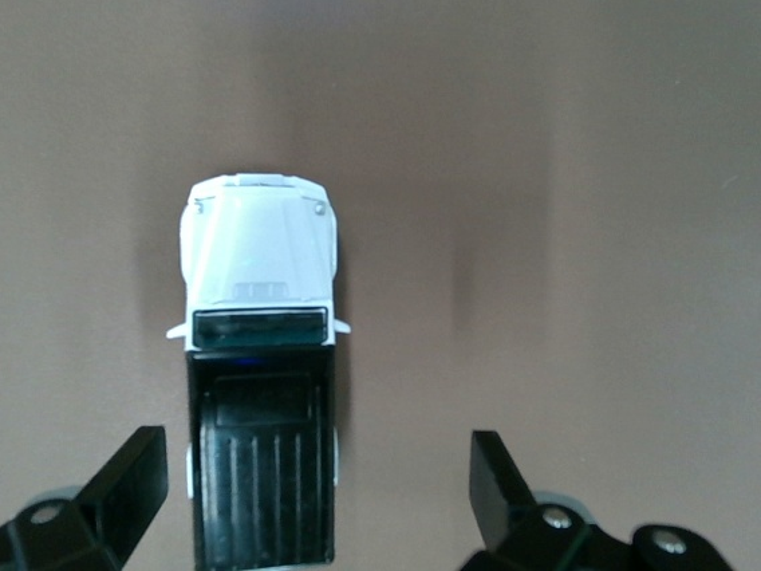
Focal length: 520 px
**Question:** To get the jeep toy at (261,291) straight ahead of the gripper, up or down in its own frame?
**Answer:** Up

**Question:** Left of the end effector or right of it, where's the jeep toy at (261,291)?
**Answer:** Left

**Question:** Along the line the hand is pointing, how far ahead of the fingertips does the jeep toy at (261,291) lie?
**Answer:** 0.3in

